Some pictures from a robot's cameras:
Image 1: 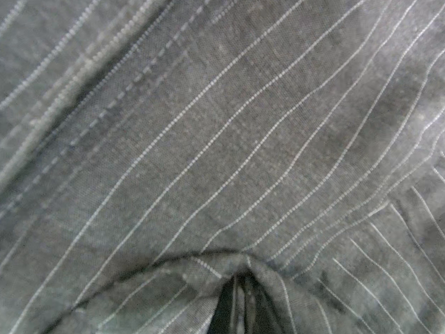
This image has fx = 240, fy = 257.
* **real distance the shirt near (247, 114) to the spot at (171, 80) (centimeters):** 2.8
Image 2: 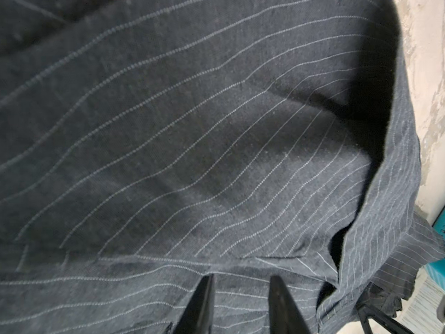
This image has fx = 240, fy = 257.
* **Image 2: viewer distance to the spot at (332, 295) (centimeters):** 25.3
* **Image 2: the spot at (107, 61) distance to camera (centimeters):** 8.3
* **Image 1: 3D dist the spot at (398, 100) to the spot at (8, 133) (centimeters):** 13.1
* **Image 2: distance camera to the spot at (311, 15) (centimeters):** 11.3
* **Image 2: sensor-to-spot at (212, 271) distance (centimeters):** 15.7
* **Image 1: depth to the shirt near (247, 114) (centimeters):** 8.6
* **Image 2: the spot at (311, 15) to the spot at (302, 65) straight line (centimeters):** 2.3
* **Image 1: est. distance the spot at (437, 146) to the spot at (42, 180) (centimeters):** 15.1
